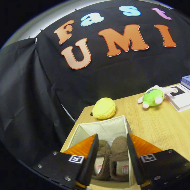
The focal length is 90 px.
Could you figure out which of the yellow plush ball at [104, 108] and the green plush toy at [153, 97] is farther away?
The yellow plush ball
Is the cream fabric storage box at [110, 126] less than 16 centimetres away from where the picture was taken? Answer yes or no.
No
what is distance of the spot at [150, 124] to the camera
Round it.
About 34 centimetres
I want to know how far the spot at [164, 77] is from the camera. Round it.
About 59 centimetres
